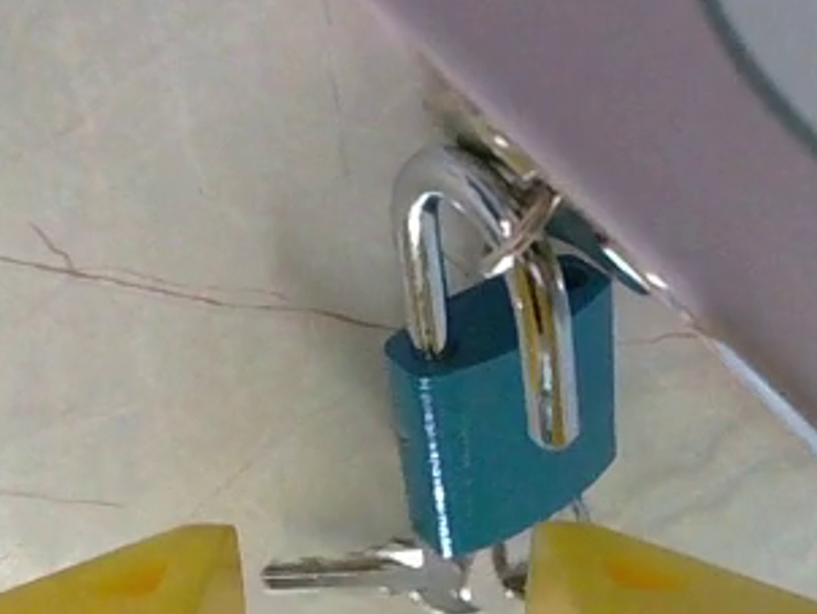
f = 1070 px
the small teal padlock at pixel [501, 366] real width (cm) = 2.5
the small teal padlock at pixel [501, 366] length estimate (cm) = 3.9
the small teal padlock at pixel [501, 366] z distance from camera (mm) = 111
